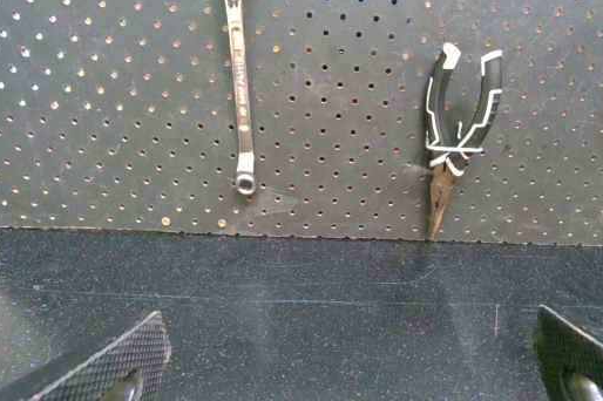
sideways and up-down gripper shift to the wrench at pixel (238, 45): Left by 92 millimeters; up by 45 millimeters
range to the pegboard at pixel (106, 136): 322 millimeters
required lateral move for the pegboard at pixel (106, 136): Left
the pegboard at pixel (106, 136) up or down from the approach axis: Down
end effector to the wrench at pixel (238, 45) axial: 228 millimeters
